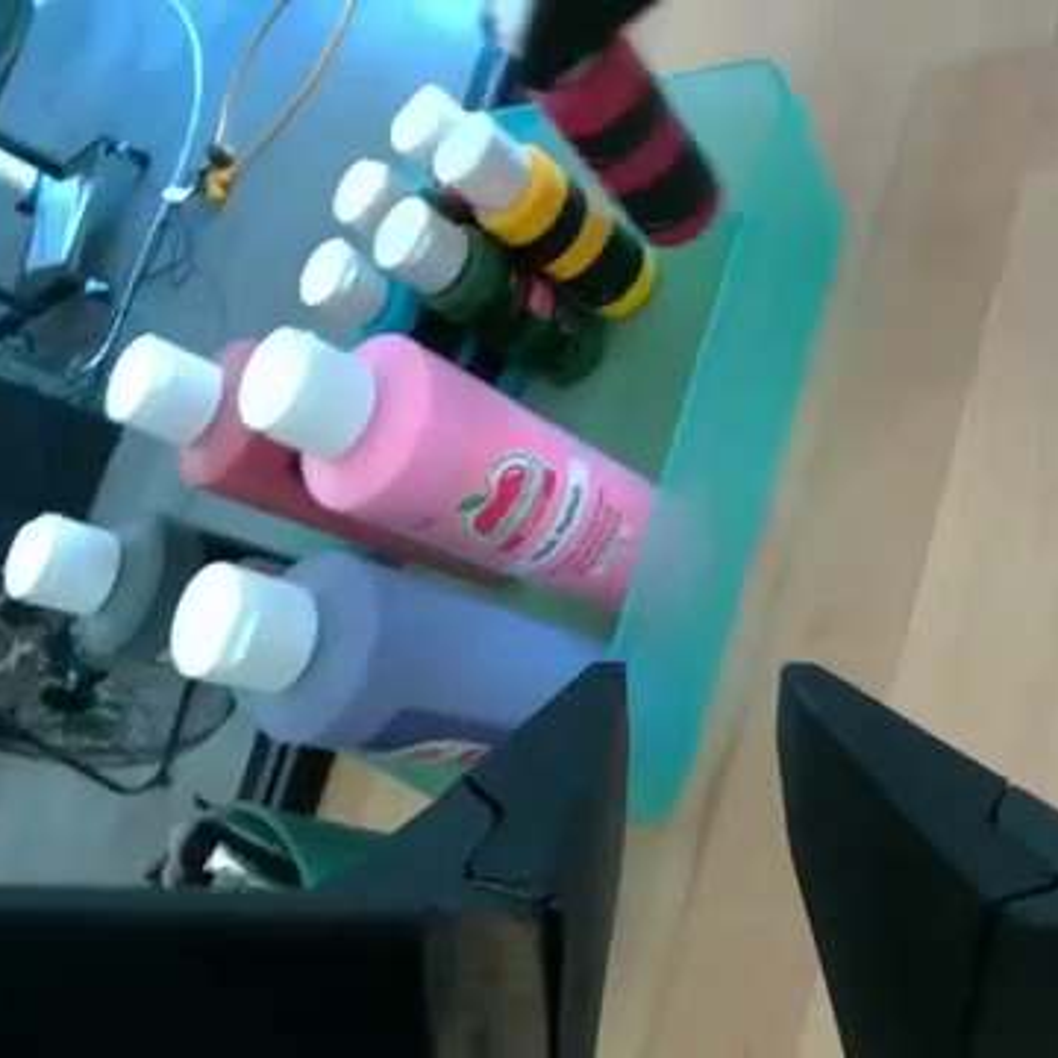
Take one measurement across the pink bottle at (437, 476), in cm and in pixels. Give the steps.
Actual size ≈ 4.5 cm
Edge pixels: (415, 537), (473, 380)
Apparent size = √((473 − 415)² + (537 − 380)²) = 167 px
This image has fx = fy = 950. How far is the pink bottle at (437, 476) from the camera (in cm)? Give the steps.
Depth = focal length × actual size ÷ apparent size = 950 × 4.5 ÷ 167 = 25.6 cm
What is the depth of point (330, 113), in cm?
235.8
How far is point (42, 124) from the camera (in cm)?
366.3
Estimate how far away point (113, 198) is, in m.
2.942
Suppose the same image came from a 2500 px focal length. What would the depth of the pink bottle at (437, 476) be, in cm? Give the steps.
Depth = focal length × actual size ÷ apparent size = 2500 × 4.5 ÷ 167 = 67.4 cm
